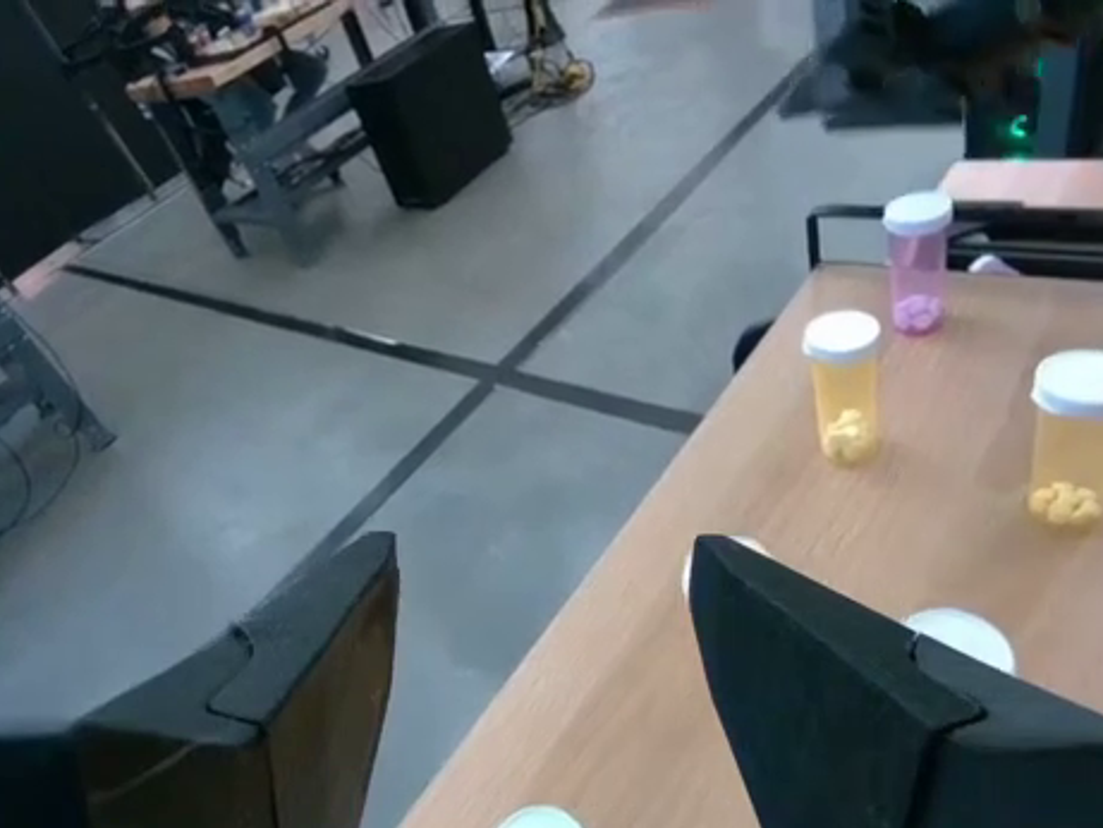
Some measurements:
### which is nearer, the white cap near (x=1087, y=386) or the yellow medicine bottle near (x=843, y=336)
the white cap

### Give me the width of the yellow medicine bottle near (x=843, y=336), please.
2.3 centimeters

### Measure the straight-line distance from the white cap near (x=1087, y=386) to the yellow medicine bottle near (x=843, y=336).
7.8 centimeters

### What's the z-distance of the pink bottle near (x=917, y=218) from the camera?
33.0 centimeters

